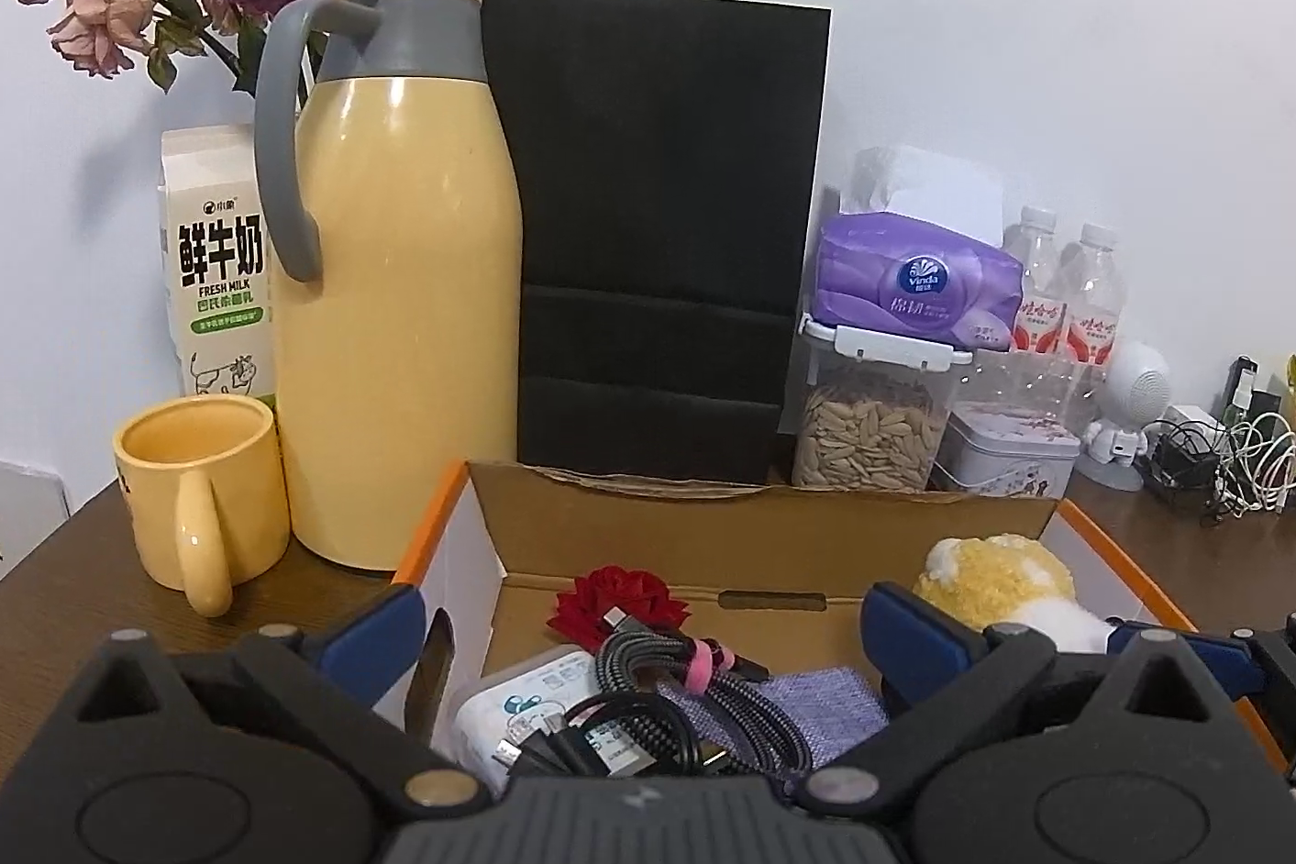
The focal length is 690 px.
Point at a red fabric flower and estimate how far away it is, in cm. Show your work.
Location: (618, 596)
Endpoints: (546, 623), (670, 590)
Span in the image = √((670 − 546)² + (623 − 590)²) = 128 px
Real span ≈ 5.6 cm
Distance = focal length × real span / span in the image = 690 × 5.6 / 128 = 30.2 cm
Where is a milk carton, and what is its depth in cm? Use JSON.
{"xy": [215, 266], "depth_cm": 36.1}
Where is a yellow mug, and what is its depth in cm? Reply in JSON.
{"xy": [201, 486], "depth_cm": 26.5}
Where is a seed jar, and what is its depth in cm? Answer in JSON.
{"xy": [870, 422], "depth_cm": 43.5}
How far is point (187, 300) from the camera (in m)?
0.35
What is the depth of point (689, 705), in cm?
24.8
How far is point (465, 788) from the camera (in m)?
0.06
